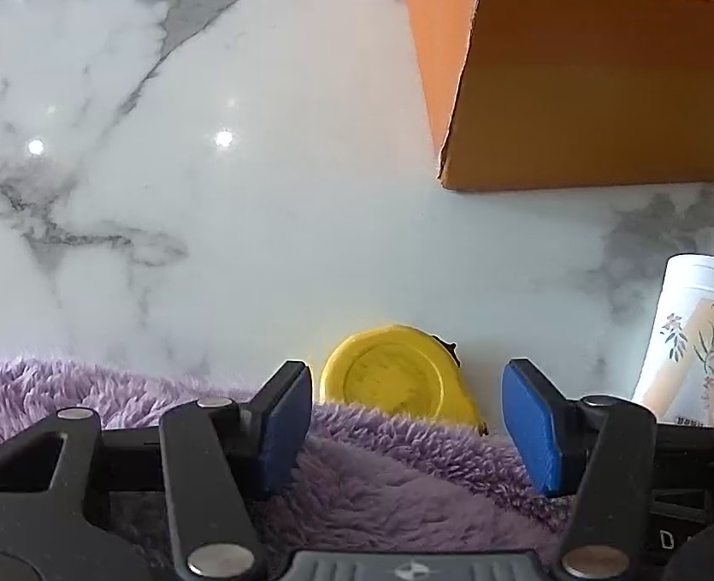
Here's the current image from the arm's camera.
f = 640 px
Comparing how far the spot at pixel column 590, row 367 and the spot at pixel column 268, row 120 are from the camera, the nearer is the spot at pixel column 590, row 367.
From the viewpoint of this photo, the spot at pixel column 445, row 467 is 177 millimeters away.
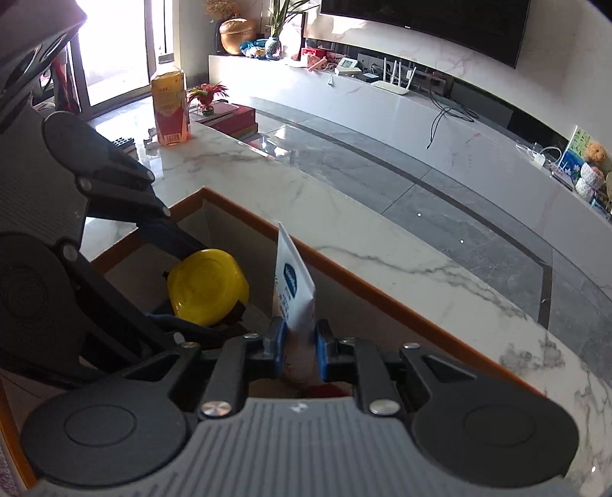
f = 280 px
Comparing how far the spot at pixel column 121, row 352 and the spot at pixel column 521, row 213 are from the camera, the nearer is the spot at pixel column 121, row 352.
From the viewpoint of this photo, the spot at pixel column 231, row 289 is 158 millimeters away.
